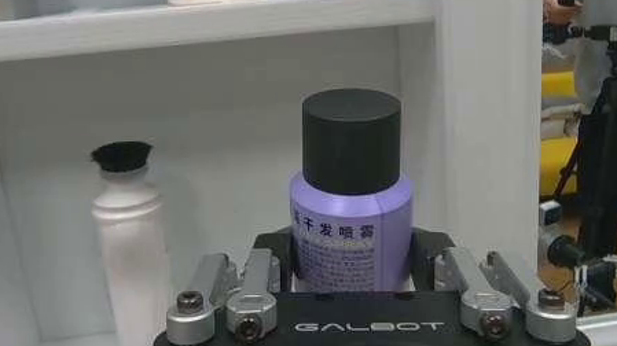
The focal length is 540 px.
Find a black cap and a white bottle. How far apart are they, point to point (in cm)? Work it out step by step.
Black cap: pixel (121, 155), depth: about 29.8 cm
White bottle: pixel (127, 210), depth: about 29.5 cm
Difference in the image plane: about 3.0 cm
Depth difference = 29.8 - 29.5 = 0.3 cm
Total distance = sqrt(difference in the image plane^2 + depth difference^2) = sqrt(3.0^2 + 0.3^2) = 3.0 cm
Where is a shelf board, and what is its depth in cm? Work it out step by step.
Pixel: (84, 32)
Opposite edges: (155, 6), (159, 46)
Size in the image = sqrt((159 - 155)^2 + (46 - 6)^2) = 40 px
Actual size: about 1.8 cm
Depth = focal length * actual size / size in the image = 540 * 1.8 / 40 = 24.3 cm
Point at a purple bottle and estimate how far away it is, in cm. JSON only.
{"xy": [351, 195], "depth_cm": 18.2}
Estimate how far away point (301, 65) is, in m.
0.350
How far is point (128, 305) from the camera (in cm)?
30.8
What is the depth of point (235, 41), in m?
0.342
